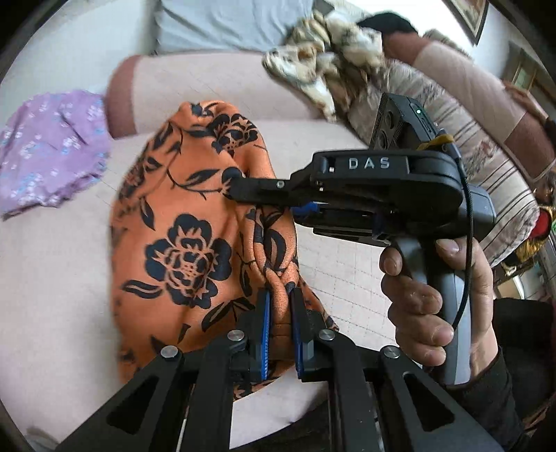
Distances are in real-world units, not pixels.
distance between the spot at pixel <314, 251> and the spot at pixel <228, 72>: 0.54 meters
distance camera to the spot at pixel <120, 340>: 0.19 meters
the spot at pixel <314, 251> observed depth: 0.33 meters
